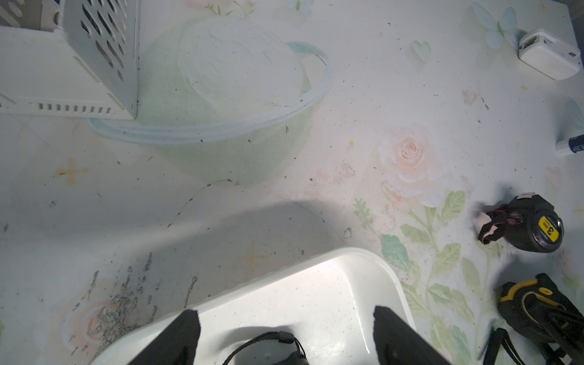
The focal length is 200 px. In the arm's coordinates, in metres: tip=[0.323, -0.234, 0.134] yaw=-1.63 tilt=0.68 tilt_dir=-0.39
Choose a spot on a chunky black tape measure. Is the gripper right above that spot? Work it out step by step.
Chunky black tape measure: pixel (526, 221)
Where the gripper would land: (256, 267)
Error right in the image ~ 0.332 m
Error up in the image ~ 0.047 m
Image right, in the arm's axes = (cos(yaw), sin(yaw)) = (cos(-1.63), sin(-1.63)) = (-0.059, -0.998)
Image up, in the arm's axes = (-sin(yaw), cos(yaw)) = (0.998, -0.059)
Move = error right * image right + error up * image up = 0.332 * (-0.059, -0.998) + 0.047 * (0.998, -0.059) = (0.027, -0.334) m
Target = tip + move = (0.323, -0.234) + (0.027, -0.334) = (0.350, -0.568) m
Distance to move = sqrt(0.027**2 + (-0.334)**2) = 0.335 m
Lined up (within 0.02 m)? 0.335 >= 0.02, so no
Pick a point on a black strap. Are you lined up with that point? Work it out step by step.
Black strap: pixel (499, 338)
Where the gripper would land: (256, 267)
Error right in the image ~ 0.318 m
Error up in the image ~ -0.094 m
Image right, in the arm's axes = (cos(yaw), sin(yaw)) = (cos(-1.63), sin(-1.63)) = (-0.059, -0.998)
Image up, in the arm's axes = (-sin(yaw), cos(yaw)) = (0.998, -0.059)
Move = error right * image right + error up * image up = 0.318 * (-0.059, -0.998) + (-0.094) * (0.998, -0.059) = (-0.113, -0.312) m
Target = tip + move = (0.323, -0.234) + (-0.113, -0.312) = (0.210, -0.546) m
Distance to move = sqrt((-0.113)**2 + (-0.312)**2) = 0.332 m
Lined up (within 0.02 m)? 0.332 >= 0.02, so no
